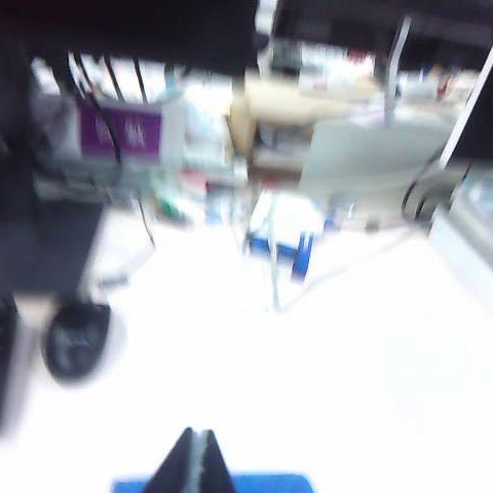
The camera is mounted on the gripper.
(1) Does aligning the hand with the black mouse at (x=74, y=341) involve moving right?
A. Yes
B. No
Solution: B
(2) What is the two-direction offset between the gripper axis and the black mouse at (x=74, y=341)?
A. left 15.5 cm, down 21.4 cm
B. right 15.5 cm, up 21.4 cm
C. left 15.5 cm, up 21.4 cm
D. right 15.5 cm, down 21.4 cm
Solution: A
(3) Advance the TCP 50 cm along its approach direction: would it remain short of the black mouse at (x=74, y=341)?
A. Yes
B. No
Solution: B
